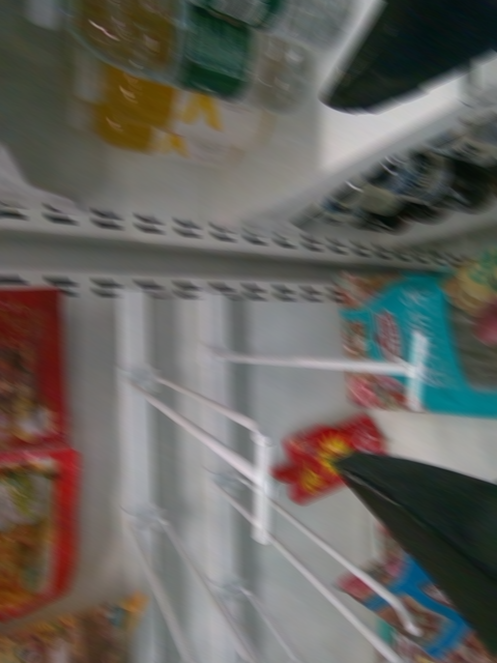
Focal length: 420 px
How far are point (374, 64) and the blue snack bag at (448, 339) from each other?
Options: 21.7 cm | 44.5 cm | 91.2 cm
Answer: 44.5 cm
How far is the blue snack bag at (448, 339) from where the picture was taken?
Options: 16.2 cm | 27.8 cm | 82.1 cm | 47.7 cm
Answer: 47.7 cm
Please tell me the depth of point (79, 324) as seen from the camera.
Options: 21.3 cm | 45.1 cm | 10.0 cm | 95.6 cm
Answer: 45.1 cm
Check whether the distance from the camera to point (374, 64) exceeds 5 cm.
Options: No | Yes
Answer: Yes
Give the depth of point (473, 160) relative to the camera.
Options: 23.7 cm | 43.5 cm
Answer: 43.5 cm
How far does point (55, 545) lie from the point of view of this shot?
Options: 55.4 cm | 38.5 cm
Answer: 38.5 cm
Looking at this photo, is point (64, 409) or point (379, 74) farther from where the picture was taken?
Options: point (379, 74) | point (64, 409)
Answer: point (64, 409)
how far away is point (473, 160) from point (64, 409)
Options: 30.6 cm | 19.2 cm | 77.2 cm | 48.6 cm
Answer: 48.6 cm
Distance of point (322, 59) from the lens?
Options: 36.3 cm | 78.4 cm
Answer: 36.3 cm
